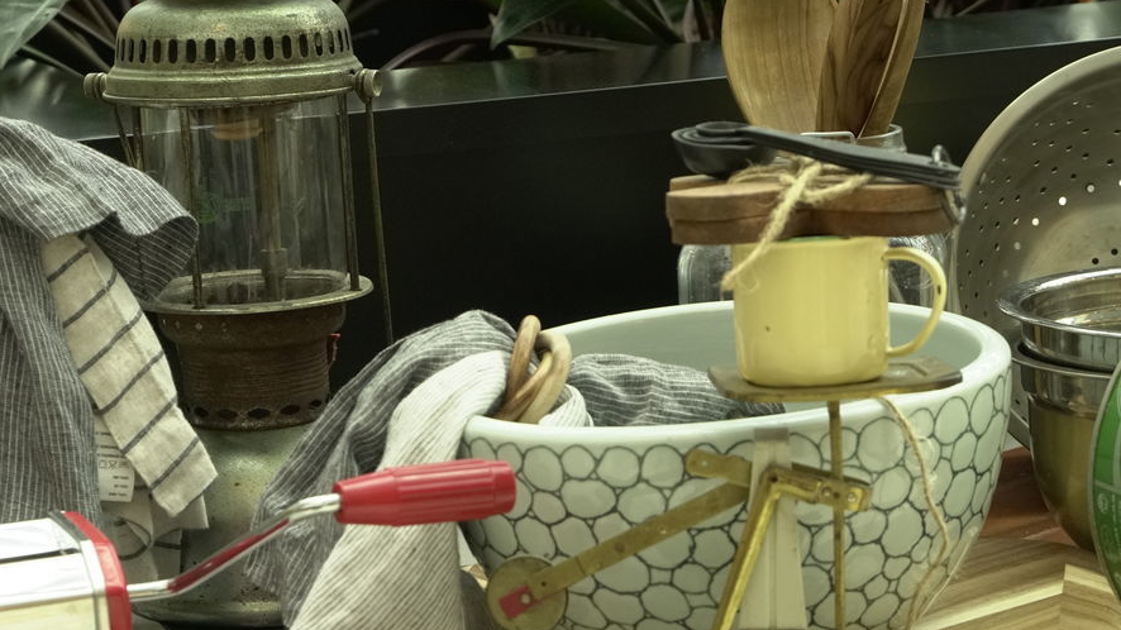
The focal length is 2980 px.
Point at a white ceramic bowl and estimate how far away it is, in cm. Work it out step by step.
Pixel: (699, 561)
Edges: (471, 531), (1000, 449)
Span in the image = sqrt((1000 - 471)^2 + (531 - 449)^2) = 535 px
Real span: about 22.2 cm
Distance from the camera = focal length * real span / span in the image = 2980 * 22.2 / 535 = 123.7 cm
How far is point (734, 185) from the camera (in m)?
1.148
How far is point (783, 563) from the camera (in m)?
1.170
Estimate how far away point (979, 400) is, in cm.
125.1
